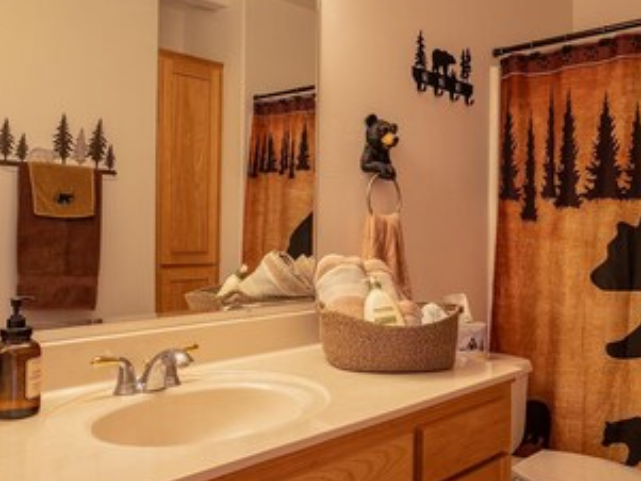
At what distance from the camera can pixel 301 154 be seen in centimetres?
174

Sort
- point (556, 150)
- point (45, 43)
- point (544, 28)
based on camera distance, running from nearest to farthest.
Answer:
point (45, 43), point (556, 150), point (544, 28)

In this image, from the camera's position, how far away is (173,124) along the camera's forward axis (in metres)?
1.47

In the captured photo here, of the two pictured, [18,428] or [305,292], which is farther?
[305,292]

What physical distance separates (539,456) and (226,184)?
1344mm

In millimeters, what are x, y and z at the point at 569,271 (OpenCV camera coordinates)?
(881, 108, 2226)

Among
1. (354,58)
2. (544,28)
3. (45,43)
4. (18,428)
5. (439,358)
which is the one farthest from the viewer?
(544,28)

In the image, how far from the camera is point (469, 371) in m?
1.52

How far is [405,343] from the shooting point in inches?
57.1

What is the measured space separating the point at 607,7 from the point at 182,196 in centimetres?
229

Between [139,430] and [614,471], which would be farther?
[614,471]

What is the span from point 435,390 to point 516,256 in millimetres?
1169

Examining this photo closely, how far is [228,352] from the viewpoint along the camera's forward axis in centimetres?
154

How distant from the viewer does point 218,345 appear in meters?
1.52

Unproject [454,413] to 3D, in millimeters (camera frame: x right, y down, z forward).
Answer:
(293, 378, 1383)

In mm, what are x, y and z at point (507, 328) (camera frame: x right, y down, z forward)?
(701, 329, 2361)

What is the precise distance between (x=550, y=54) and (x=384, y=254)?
1041mm

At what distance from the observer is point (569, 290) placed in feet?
7.30

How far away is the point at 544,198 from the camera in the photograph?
2.30m

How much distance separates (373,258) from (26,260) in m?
0.93

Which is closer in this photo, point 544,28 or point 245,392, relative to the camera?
point 245,392

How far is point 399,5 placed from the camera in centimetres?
201

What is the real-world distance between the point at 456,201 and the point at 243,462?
158cm
